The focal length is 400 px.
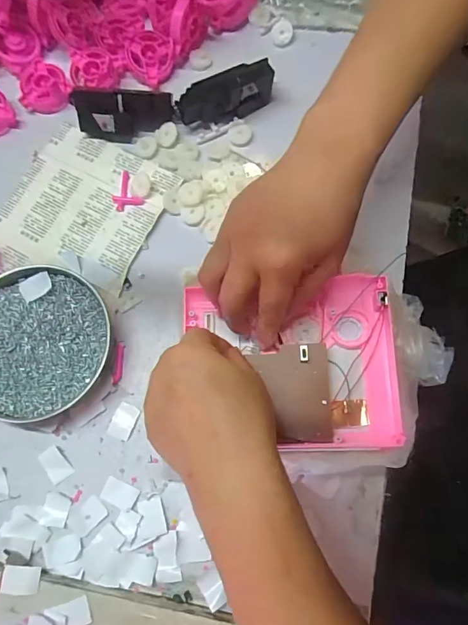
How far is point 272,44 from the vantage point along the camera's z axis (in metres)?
0.464

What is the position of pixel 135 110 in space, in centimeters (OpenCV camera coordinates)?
(-9.7, -19.6, 42.3)

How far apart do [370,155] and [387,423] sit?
0.596 ft

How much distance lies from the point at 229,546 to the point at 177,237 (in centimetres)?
28.3

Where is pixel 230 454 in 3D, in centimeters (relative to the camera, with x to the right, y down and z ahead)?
(-0.2, 7.5, 20.3)

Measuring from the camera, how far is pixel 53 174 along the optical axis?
421 mm

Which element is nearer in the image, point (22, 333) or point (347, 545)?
point (347, 545)

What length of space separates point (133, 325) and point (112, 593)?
22.0 cm

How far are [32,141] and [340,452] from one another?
0.446m

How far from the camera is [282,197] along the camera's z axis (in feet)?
0.849

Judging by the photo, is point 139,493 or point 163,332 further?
point 163,332

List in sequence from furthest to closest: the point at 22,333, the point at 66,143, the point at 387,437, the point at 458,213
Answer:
the point at 458,213 > the point at 66,143 > the point at 22,333 > the point at 387,437

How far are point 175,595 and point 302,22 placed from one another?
0.576 m

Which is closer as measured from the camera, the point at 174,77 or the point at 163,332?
the point at 163,332

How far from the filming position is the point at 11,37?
44.9 centimetres

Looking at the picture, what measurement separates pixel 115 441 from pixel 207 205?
0.234m

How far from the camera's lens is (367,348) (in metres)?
0.317

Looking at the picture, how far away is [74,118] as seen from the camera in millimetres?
441

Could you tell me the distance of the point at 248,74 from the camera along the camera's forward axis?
41.2 cm

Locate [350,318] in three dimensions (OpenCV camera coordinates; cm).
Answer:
(9.4, 0.7, 32.7)

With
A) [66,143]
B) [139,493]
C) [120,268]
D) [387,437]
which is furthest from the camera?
[66,143]

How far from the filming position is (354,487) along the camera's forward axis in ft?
1.038

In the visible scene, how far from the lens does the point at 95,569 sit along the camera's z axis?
0.296 m
